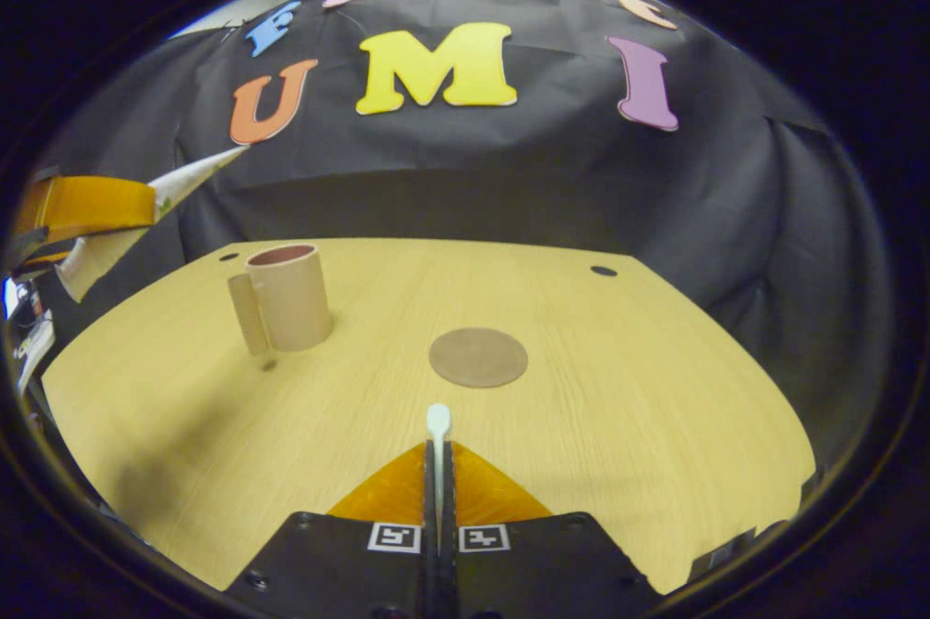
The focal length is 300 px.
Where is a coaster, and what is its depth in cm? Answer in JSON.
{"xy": [476, 353], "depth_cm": 26.5}
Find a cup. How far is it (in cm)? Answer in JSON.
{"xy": [278, 293], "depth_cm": 22.6}
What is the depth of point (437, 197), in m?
0.577
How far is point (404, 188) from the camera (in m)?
0.575
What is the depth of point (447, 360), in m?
0.257
